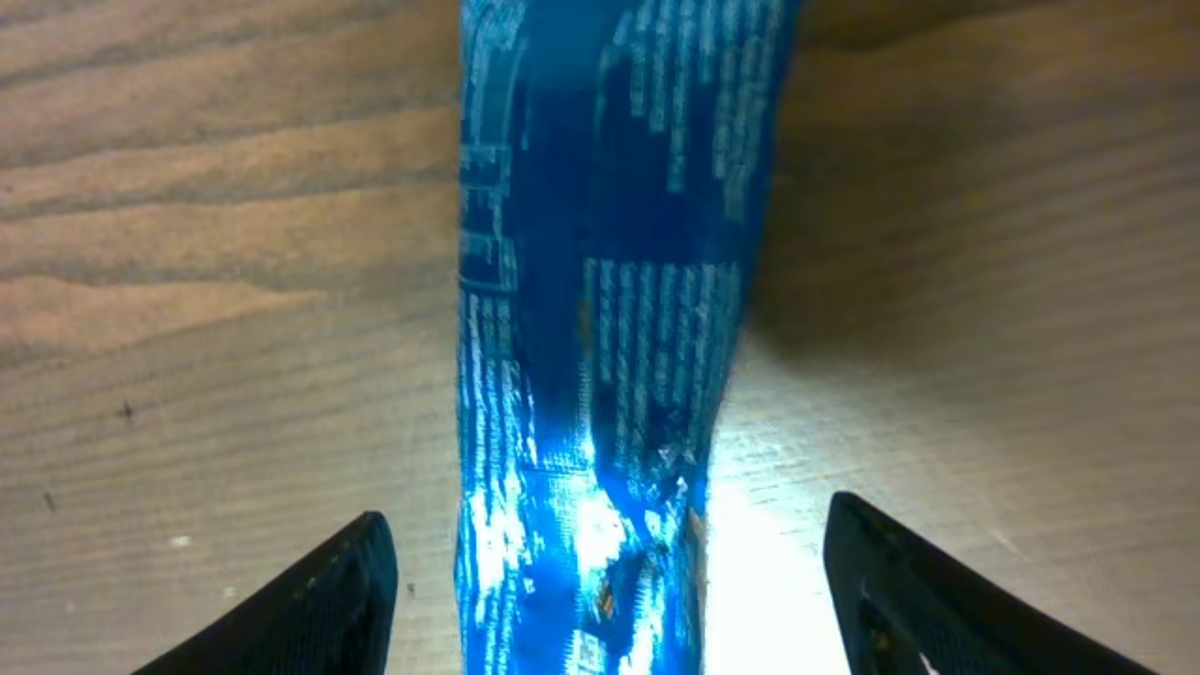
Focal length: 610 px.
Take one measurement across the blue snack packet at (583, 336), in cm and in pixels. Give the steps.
Real size ≈ 4.6 cm
Edges: (460, 335), (736, 338)
Size in pixels = √((736 − 460)² + (338 − 335)²) = 276 px
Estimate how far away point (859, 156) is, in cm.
11.4
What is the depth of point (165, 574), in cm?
15.8
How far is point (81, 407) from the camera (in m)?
0.151
